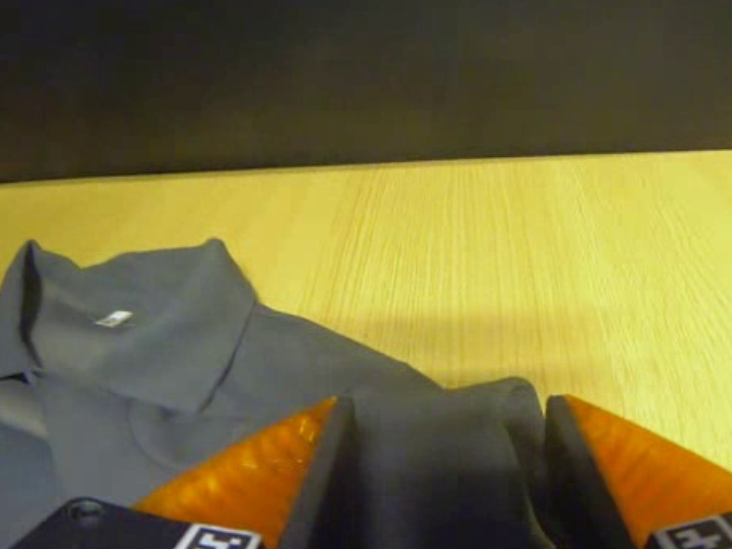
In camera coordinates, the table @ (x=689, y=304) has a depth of 9.4 inches.
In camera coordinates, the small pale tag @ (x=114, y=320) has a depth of 12.0 inches.
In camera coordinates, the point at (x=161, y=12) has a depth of 11.1 inches.
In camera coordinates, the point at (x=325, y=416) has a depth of 5.9 inches.
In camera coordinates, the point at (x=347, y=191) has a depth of 14.9 inches.
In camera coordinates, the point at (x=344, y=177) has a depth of 15.4 inches.
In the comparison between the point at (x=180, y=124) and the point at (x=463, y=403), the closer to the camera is the point at (x=463, y=403).
